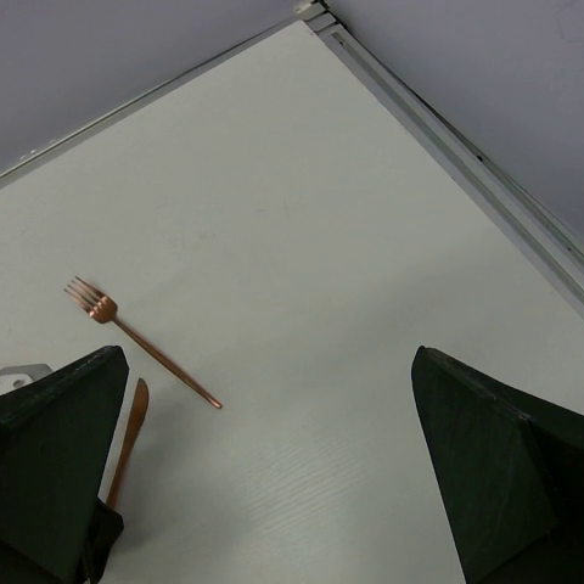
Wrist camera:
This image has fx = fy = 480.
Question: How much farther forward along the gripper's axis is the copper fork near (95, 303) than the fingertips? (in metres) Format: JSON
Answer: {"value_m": 0.235}

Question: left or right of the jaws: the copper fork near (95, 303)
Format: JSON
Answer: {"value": "left"}

